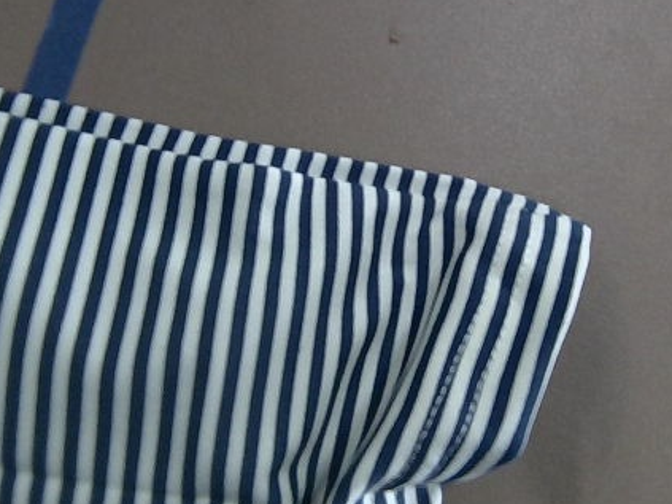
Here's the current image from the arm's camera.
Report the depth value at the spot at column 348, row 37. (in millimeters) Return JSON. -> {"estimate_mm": 183}
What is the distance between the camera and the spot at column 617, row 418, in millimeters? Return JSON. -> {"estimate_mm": 182}
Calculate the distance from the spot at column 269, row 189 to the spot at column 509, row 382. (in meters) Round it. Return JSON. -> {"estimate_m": 0.07}
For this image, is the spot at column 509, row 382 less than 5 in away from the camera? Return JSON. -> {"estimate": false}
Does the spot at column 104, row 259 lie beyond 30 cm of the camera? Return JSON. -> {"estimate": false}
